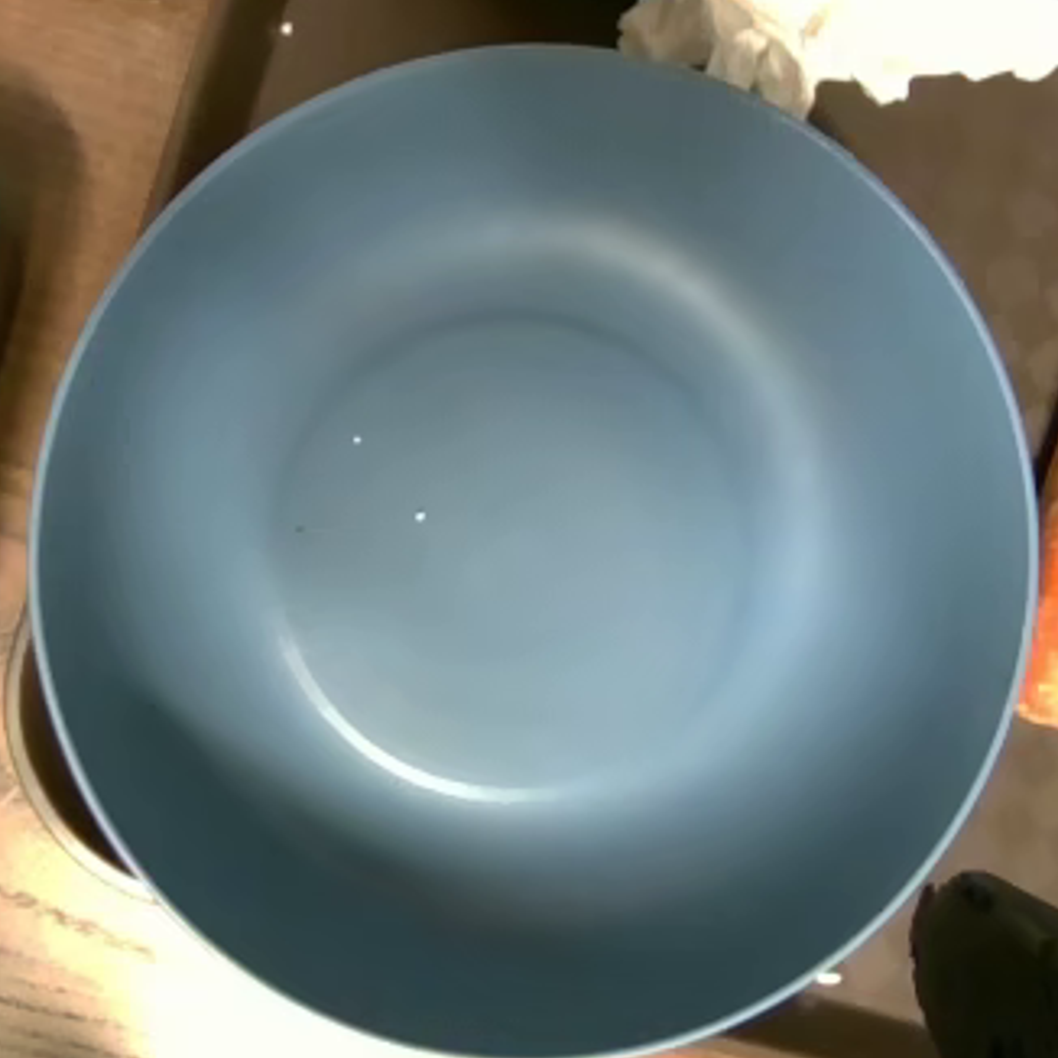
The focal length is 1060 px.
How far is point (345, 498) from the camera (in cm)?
24.6
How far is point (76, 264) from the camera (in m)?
0.243
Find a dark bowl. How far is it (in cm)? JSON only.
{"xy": [533, 507], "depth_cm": 25.2}
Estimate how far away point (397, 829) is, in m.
0.249
